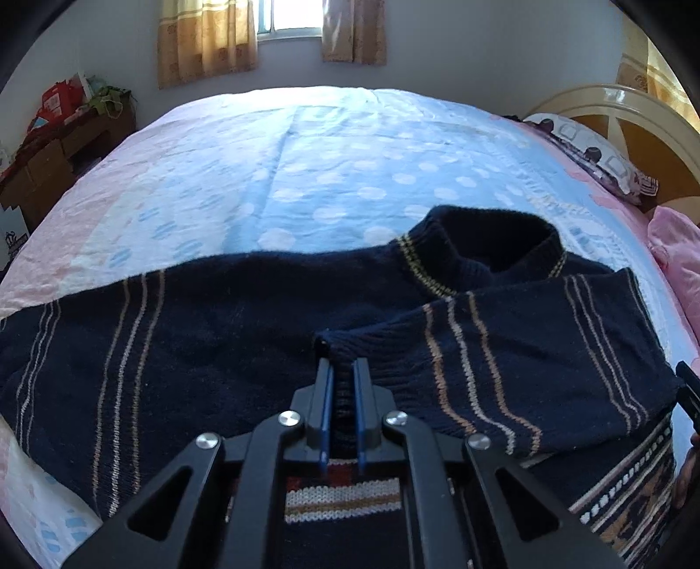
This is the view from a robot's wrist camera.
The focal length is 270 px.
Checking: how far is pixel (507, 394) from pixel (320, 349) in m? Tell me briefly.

The distance is about 0.114 m.

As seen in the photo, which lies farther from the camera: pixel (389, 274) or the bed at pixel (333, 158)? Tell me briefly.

The farther one is the bed at pixel (333, 158).

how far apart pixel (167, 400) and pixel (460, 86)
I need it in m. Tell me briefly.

Around 2.205 m.

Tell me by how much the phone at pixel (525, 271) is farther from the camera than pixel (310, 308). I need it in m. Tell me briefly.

This photo doesn't show any phone.

